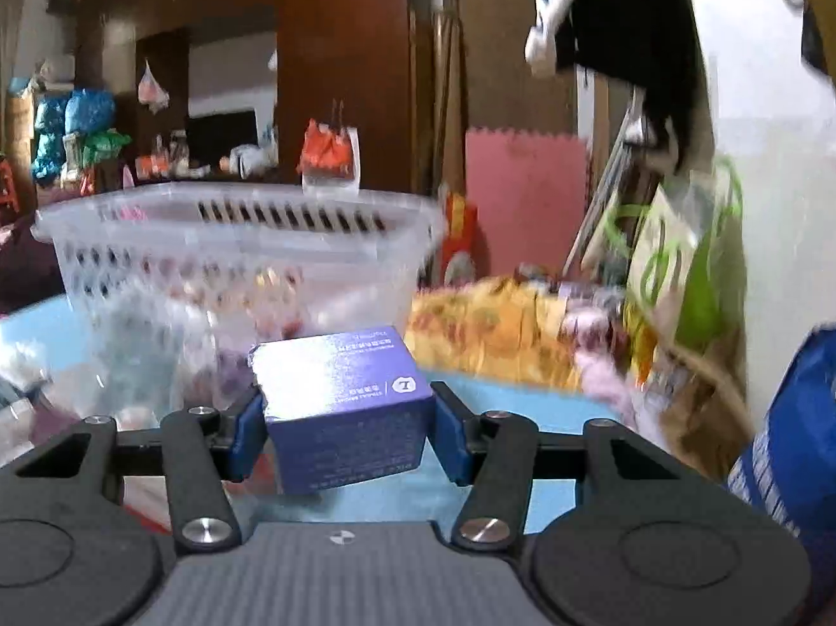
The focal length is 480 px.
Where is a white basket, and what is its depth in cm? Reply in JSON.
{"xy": [226, 248], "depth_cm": 23.5}
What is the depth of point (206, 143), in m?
3.050
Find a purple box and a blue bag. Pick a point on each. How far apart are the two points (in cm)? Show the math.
Purple box: pixel (346, 400), depth ≈ 12.4 cm
Blue bag: pixel (91, 110), depth ≈ 276.2 cm
Difference across the image ≈ 213.1 cm
Depth difference = 276.2 − 12.4 = 263.8 cm
Straight-line distance = √(difference across the image² + depth difference²) = √(213.1² + 263.8²) = 339.1 cm
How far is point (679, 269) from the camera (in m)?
0.701
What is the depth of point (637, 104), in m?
1.044
